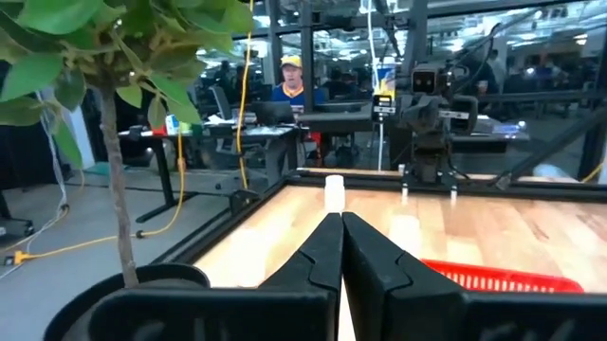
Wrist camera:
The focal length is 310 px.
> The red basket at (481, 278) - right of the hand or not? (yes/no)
Yes
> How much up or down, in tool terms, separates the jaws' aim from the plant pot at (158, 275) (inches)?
6in down
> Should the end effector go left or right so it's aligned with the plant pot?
Left
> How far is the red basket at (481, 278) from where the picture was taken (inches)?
13in
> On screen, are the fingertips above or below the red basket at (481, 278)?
Above
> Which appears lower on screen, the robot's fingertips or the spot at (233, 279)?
The spot at (233, 279)
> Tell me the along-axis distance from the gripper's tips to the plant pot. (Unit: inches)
6in
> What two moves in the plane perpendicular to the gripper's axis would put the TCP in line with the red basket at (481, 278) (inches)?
7in right and 7in down
